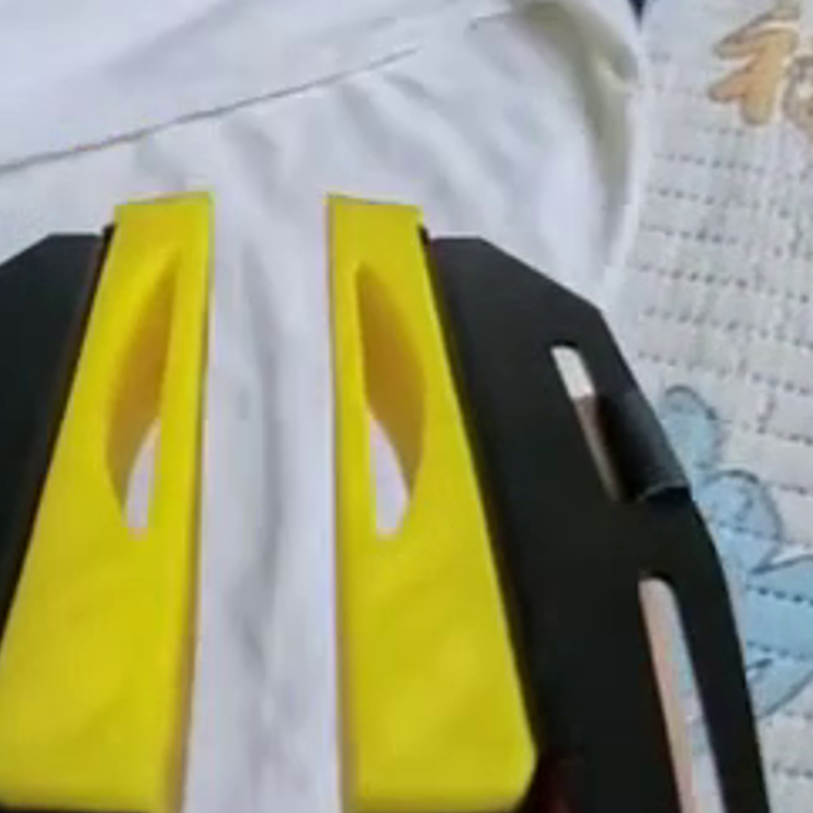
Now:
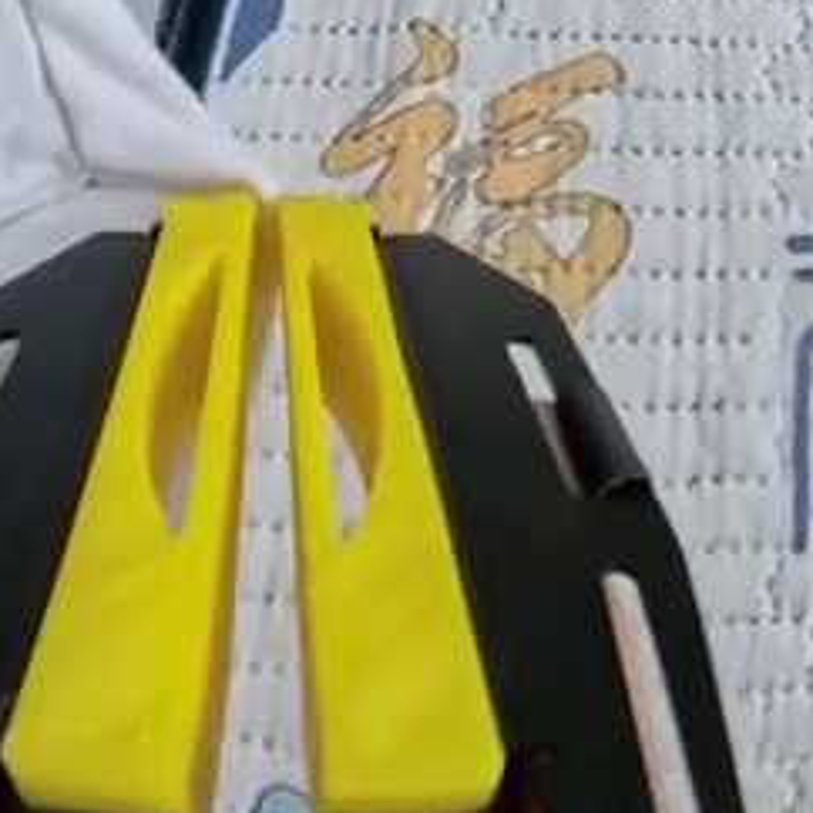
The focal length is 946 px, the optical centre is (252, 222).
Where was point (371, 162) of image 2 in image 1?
[746, 54]
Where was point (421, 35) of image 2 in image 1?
out of view
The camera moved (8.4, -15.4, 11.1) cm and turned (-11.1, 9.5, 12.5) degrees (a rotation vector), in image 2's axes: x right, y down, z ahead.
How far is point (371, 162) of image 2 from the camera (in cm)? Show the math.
In image 1: (746, 54)
Lens distortion: too large to triangulate
Depth by eye ≈ 23.7 cm
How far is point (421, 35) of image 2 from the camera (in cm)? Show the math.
In image 1: out of view, so can't triangulate
Depth by eye ≈ 24.9 cm
